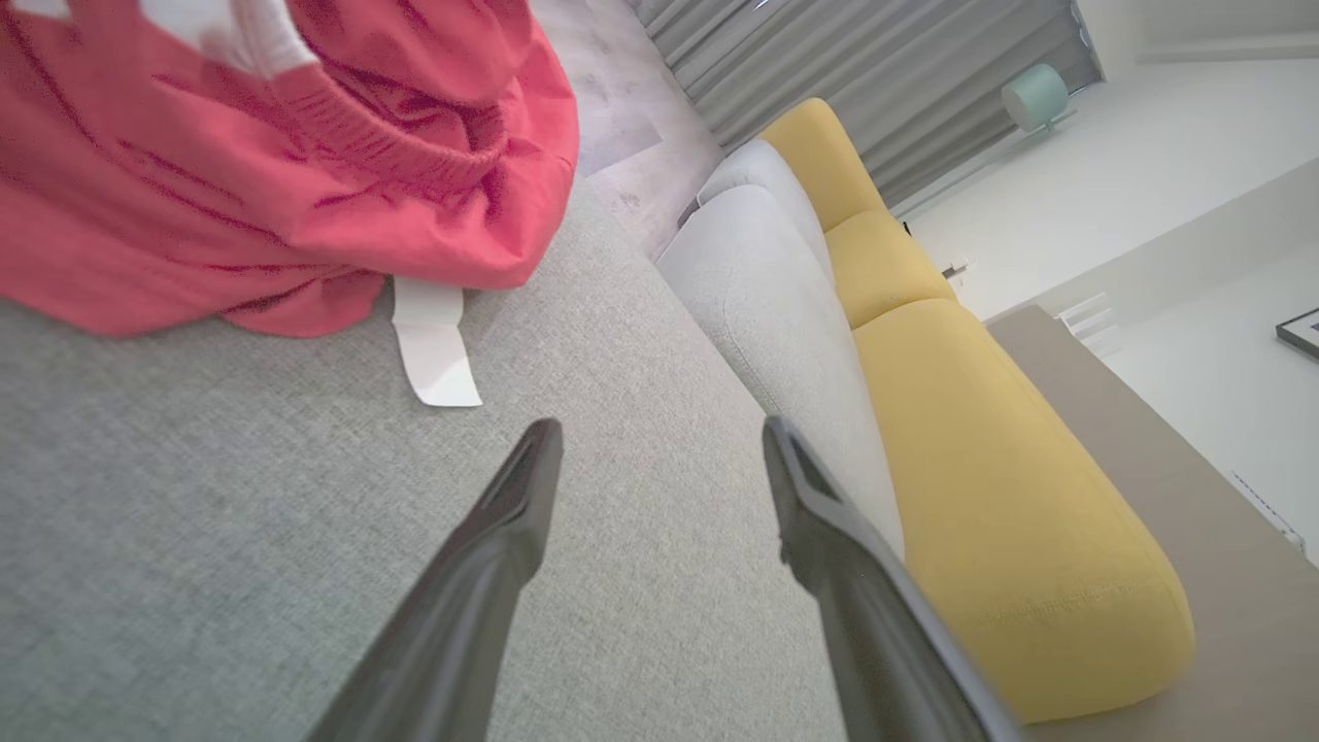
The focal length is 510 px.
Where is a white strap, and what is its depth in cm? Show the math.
Location: (439, 344)
Edge pixels: (399, 347), (461, 337)
Apparent span = √((461 - 399)² + (347 - 337)²) = 63 px
Real span ≈ 2.3 cm
Depth = focal length · real span / apparent span = 510 · 2.3 / 63 = 18.6 cm
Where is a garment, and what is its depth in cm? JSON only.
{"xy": [258, 154], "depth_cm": 10.5}
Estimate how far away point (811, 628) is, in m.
0.303
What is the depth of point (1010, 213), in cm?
226.2
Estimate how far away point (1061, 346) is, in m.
1.483
